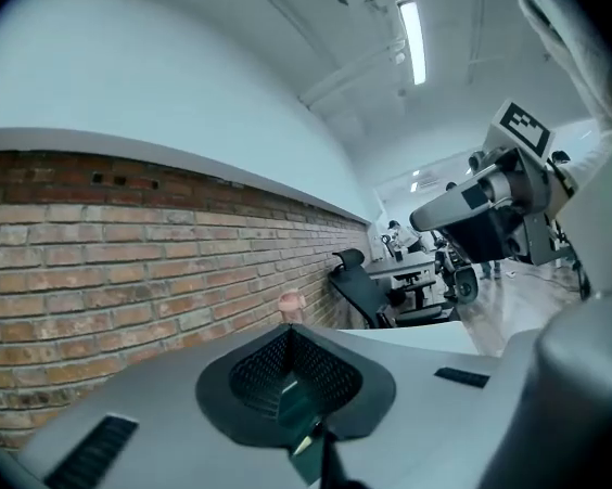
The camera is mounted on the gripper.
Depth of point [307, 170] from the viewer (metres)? 1.12m.
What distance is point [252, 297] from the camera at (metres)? 0.65m.
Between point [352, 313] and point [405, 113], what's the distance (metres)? 3.79m.
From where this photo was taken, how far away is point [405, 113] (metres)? 2.52m.
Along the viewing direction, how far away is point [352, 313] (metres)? 1.49m.
